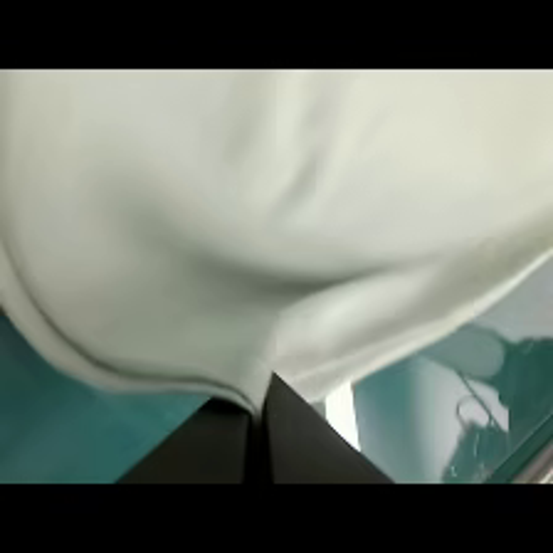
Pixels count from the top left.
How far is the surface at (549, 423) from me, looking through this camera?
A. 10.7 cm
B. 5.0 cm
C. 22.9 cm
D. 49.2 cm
D
